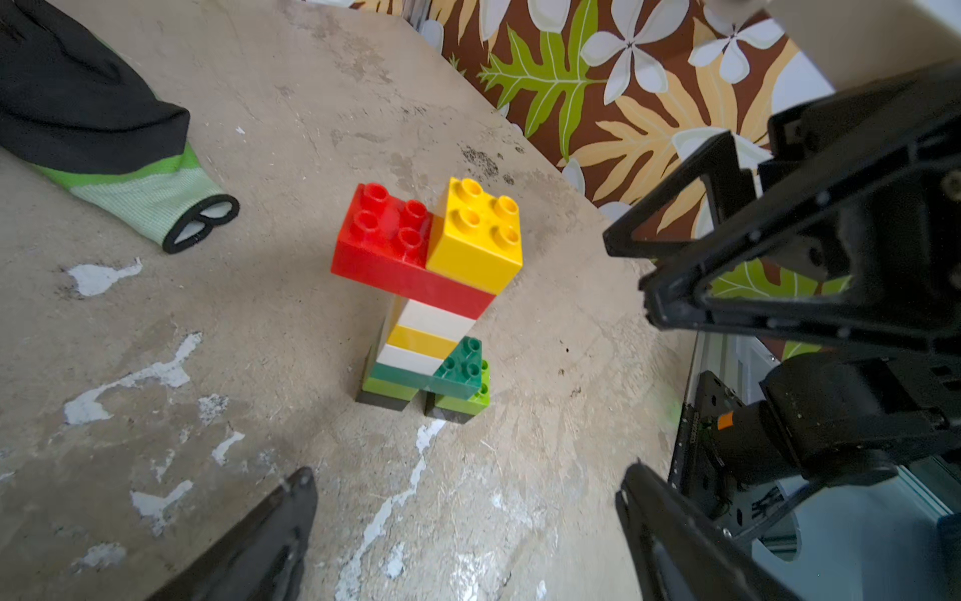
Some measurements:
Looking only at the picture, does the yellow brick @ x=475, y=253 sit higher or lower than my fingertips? The yellow brick @ x=475, y=253 is higher in the picture.
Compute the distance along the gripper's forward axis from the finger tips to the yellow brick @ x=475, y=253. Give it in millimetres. For the fingertips to be even with the yellow brick @ x=475, y=253, the arm must advance 49 millimetres.
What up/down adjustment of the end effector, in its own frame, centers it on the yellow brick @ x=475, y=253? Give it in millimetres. For the arm to point straight at the yellow brick @ x=475, y=253, its up/down shift in the gripper's frame is 47 millimetres up.
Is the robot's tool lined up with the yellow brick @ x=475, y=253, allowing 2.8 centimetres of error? No.
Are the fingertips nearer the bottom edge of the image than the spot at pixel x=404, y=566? No.
